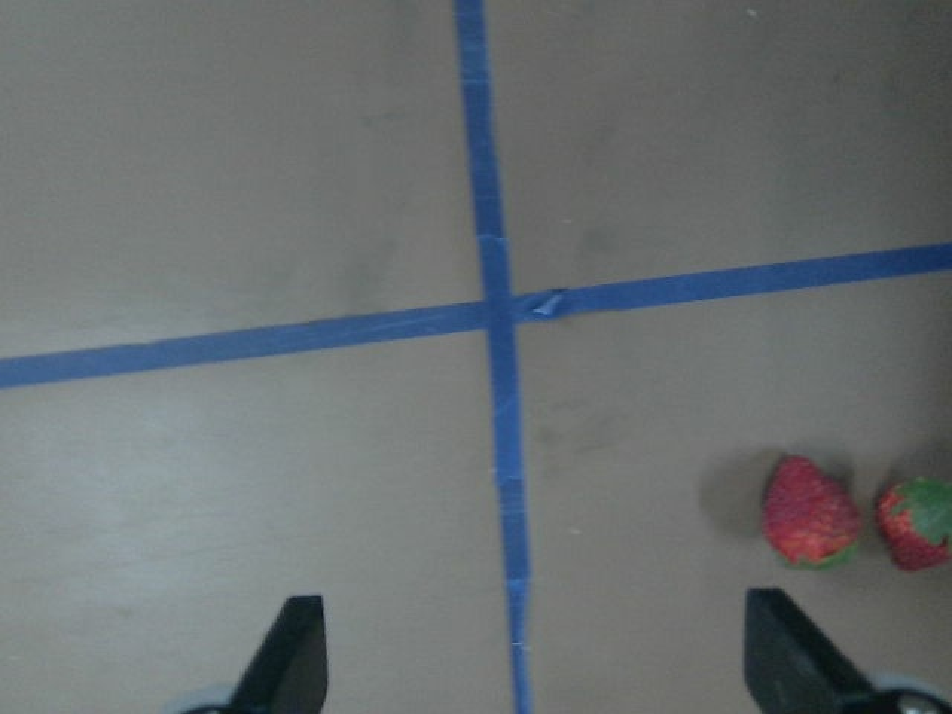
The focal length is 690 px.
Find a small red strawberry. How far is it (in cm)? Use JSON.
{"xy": [811, 516], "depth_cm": 24.0}
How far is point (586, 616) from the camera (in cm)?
26.9
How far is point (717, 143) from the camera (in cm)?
23.9
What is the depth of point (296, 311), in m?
0.24
